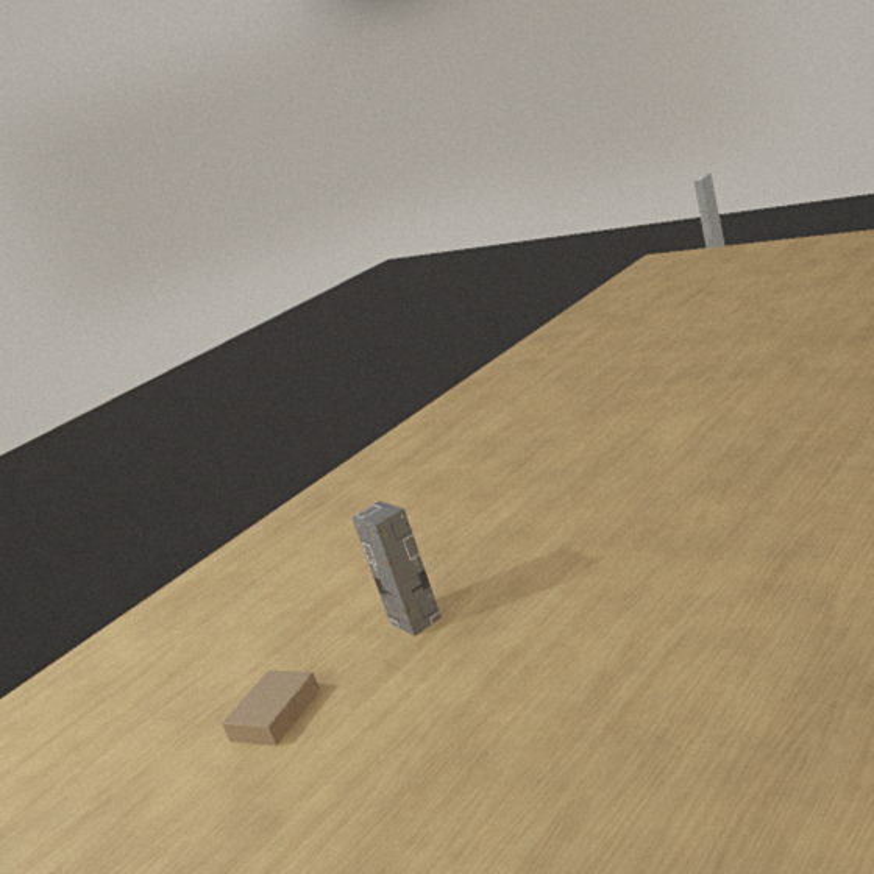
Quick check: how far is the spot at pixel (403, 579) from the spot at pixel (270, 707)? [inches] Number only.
5.7
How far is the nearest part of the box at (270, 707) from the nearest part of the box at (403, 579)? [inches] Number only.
3.5
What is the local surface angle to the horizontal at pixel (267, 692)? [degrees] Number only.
0
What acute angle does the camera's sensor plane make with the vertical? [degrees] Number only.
20
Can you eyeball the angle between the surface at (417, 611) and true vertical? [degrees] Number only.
0
